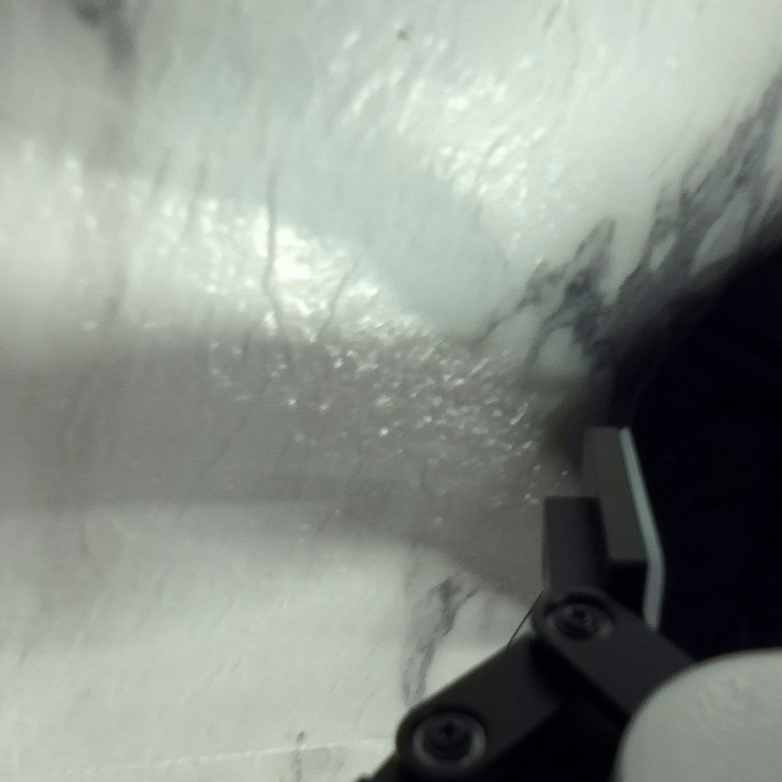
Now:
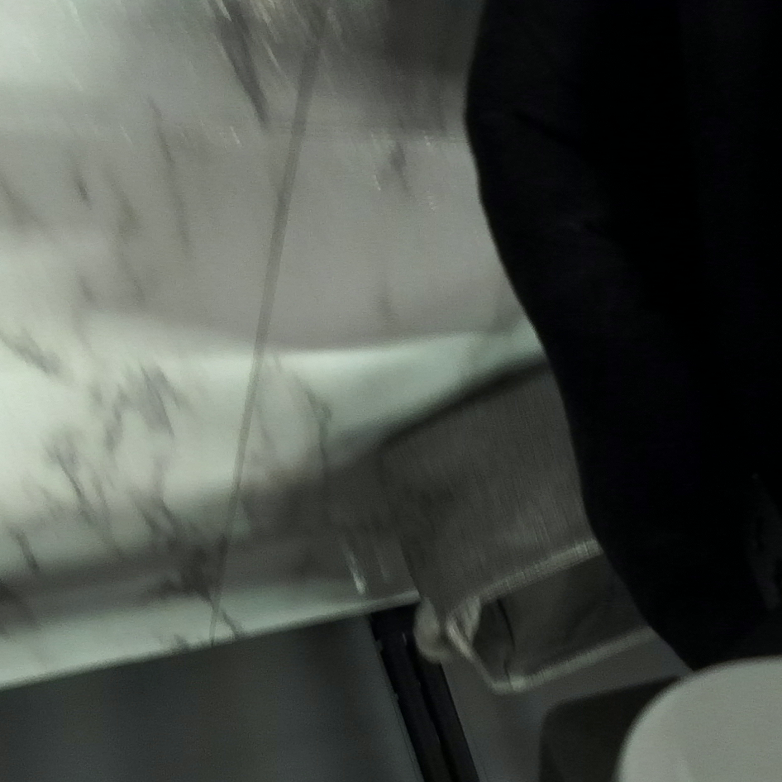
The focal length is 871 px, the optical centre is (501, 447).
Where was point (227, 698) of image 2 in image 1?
out of view
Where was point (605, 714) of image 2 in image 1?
on the gripper
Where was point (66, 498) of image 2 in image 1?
out of view
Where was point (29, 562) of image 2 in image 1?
out of view
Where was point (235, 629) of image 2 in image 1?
out of view
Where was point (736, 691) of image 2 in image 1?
on the gripper
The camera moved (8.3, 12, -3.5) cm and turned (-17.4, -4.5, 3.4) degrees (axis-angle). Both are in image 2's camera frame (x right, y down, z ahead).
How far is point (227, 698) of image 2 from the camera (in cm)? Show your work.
Match in image 1: out of view, so can't triangulate
Depth ≈ 66.9 cm
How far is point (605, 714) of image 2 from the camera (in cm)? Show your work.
Match in image 1: it moves with the camera, so can't triangulate
Depth ≈ 10.2 cm
